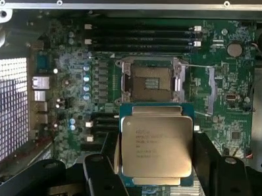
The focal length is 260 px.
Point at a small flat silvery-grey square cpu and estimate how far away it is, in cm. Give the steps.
Location: (156, 148)
Edges: (156, 106), (156, 184)
Size in the image = 184 - 106 = 78 px
Physical size ~ 4.1 cm
Depth = focal length * physical size / size in the image = 260 * 4.1 / 78 = 13.7 cm
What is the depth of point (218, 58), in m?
0.363
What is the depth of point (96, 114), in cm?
37.3
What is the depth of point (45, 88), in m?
0.348
